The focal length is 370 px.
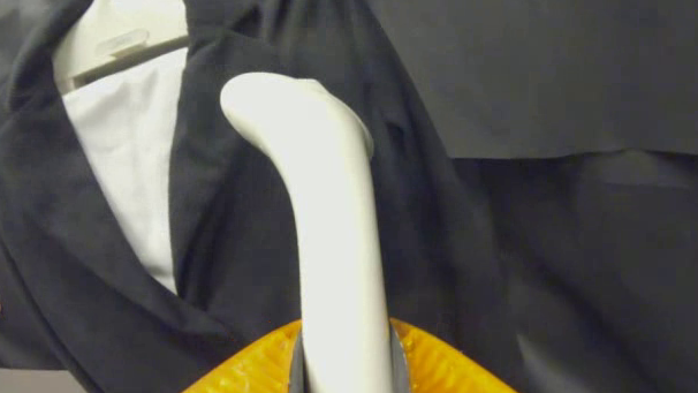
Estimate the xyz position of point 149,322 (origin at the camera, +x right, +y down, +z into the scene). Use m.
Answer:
(-0.151, 0.112, 0.237)

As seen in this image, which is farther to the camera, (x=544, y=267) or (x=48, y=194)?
(x=544, y=267)

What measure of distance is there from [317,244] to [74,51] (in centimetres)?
29.9

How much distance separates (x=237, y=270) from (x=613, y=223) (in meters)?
0.448

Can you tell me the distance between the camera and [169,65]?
243 millimetres

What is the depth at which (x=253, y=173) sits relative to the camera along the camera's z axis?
0.866 ft

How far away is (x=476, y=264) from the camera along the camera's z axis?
317 mm

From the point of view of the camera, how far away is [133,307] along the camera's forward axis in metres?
0.233

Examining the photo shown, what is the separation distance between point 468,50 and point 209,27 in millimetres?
397

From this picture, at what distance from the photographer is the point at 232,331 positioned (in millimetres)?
256

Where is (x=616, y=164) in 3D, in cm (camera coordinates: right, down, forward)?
(32.2, -3.8, 36.0)

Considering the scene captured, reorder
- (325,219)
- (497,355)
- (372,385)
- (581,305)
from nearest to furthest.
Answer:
(372,385)
(325,219)
(497,355)
(581,305)

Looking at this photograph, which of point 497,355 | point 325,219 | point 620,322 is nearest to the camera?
point 325,219

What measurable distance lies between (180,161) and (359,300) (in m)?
0.184

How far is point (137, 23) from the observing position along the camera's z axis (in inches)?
9.60

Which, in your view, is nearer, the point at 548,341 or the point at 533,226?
the point at 533,226

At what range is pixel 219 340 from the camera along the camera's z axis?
250 mm

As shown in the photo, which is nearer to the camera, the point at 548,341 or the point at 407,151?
the point at 407,151

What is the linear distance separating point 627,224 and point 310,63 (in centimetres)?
43.0

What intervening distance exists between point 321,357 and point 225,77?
0.717 ft

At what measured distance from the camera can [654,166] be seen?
311 millimetres

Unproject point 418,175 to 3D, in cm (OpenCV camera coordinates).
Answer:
(5.7, -1.9, 30.0)

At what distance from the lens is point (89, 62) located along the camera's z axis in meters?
0.237
